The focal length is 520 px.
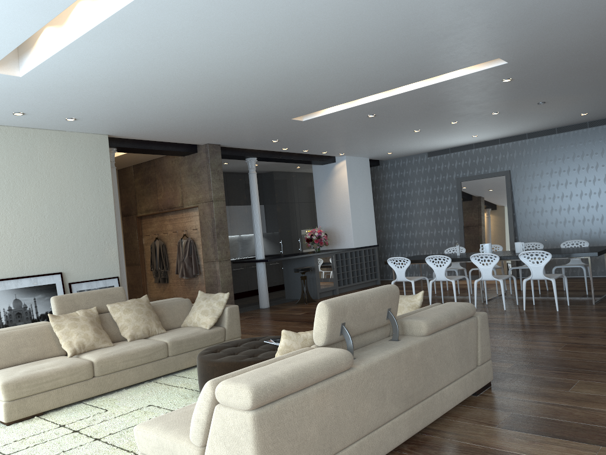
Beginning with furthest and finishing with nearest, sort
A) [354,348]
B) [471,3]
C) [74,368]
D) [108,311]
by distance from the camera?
[108,311] > [74,368] > [471,3] > [354,348]

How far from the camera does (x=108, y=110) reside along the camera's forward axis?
6175 mm

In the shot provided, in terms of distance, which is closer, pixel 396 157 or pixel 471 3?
pixel 471 3

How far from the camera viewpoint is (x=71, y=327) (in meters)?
5.08

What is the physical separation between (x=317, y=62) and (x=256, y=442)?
12.7ft

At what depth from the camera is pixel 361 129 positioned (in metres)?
8.79

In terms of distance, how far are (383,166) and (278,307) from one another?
5049 mm

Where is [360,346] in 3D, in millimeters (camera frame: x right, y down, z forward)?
(366, 752, 3326)

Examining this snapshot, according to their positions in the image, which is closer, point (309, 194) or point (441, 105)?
point (441, 105)

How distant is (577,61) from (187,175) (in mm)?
6151

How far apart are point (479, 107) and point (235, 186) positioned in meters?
6.51

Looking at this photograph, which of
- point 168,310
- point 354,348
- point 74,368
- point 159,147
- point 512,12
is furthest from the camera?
point 159,147

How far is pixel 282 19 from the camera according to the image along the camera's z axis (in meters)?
4.05

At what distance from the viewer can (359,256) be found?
12053 millimetres

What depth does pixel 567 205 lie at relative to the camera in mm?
10425

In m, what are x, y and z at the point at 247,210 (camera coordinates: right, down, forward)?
(-1.38, -0.43, 12.97)

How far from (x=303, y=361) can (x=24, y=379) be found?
9.55 ft

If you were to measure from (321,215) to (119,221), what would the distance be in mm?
5381

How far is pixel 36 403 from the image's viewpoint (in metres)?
4.37

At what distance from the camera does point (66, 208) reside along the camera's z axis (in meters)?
6.91

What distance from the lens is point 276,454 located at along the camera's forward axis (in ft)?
7.63

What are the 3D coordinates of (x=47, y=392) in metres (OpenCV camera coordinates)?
(-2.17, 1.40, 4.45)

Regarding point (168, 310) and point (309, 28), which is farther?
point (168, 310)
